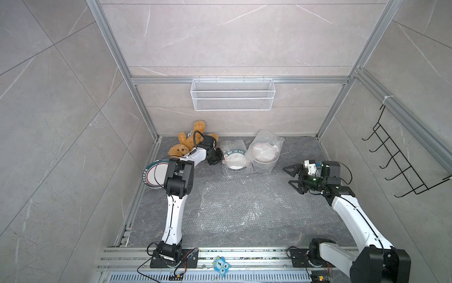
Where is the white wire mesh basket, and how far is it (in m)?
(207, 97), 1.018 m
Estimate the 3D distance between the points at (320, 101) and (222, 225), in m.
0.927
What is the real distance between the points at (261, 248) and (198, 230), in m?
0.305
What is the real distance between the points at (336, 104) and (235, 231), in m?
0.942
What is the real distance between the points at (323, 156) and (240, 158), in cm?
55.2
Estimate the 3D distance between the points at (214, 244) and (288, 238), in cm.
35.1
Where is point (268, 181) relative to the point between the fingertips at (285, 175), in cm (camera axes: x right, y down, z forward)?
-4.6, 5.8, 17.4
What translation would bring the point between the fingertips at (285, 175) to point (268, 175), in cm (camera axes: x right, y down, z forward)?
-4.0, 2.8, 20.5
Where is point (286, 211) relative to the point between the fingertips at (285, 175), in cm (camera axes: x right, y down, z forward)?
2.7, 19.8, 7.3
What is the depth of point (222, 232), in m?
0.823
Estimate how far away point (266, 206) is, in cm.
89.5
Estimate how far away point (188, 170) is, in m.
0.628
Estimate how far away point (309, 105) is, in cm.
108.3
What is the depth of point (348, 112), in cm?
98.0
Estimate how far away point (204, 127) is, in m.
1.111
